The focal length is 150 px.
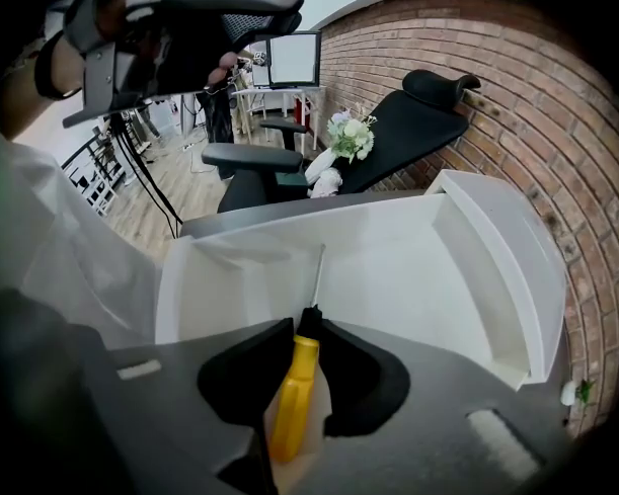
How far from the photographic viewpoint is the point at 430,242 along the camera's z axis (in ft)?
0.434

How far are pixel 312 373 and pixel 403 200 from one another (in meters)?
0.149

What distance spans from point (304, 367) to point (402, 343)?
75 mm

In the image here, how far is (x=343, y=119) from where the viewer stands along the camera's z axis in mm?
452

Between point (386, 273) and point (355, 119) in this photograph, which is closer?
point (386, 273)

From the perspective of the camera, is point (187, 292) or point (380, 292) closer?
point (187, 292)

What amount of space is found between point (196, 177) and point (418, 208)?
1915 mm

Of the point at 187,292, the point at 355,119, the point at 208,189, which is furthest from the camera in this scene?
the point at 208,189

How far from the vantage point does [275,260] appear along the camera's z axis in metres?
0.126

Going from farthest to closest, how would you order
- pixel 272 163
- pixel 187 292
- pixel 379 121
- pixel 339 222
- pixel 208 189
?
pixel 208 189 > pixel 379 121 > pixel 272 163 > pixel 339 222 > pixel 187 292

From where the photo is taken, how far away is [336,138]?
49.5cm

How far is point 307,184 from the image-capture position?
63.6cm

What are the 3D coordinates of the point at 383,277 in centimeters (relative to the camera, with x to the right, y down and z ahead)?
(6.3, 2.6, 12.1)

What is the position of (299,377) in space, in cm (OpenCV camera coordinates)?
(-0.7, 9.9, 9.6)

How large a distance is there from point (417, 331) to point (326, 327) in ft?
0.251

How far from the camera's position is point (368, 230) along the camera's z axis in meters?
0.122

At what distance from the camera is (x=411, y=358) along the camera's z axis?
8.7 cm

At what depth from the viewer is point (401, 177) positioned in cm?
72.8

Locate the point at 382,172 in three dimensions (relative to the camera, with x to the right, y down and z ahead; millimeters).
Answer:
(219, -224, 408)

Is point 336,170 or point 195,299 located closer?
point 195,299

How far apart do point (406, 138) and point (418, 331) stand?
1.710ft

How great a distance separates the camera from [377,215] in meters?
0.111

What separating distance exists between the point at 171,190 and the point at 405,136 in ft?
6.392
